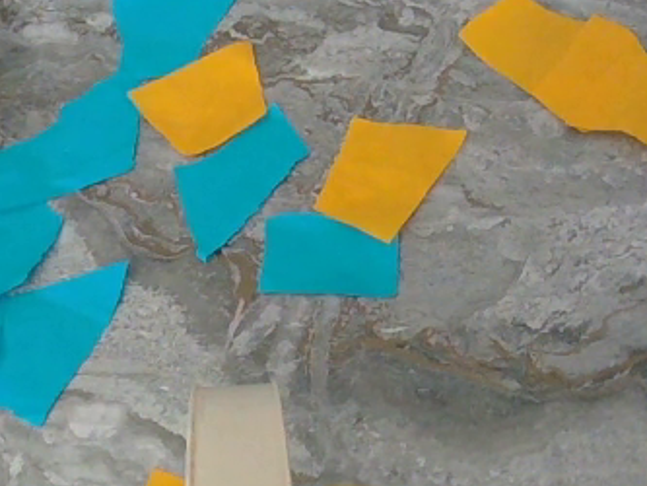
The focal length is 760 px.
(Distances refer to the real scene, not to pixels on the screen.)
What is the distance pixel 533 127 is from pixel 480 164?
2.8 cm

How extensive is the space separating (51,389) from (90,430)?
27mm

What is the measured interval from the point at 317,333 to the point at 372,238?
0.153 feet

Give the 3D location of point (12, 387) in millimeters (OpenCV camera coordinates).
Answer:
(-133, 62, 312)

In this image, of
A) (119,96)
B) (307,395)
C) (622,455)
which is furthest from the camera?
(119,96)

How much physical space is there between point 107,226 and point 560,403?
0.20 meters

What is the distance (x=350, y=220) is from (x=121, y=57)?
16.2 cm

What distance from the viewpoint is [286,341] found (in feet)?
1.00

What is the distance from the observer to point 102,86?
385 mm

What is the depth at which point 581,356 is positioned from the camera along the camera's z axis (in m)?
0.28

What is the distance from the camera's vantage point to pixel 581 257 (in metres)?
0.30

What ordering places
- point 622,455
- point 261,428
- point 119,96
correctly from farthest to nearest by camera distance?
point 119,96 → point 622,455 → point 261,428

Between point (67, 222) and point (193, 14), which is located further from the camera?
point (193, 14)

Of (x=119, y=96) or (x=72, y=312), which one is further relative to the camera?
(x=119, y=96)

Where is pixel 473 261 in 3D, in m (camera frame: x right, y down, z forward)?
(0.058, 0.007, 0.308)

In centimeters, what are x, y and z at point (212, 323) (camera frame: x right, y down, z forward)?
(-4.6, 3.3, 31.2)

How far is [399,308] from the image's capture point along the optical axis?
30.4 centimetres

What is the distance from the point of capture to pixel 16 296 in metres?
0.33

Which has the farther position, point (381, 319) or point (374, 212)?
point (374, 212)

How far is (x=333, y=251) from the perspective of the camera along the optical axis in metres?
0.32

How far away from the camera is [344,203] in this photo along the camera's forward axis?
1.081 feet

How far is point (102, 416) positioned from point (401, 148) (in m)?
0.17

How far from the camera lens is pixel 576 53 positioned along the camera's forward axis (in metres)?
0.35
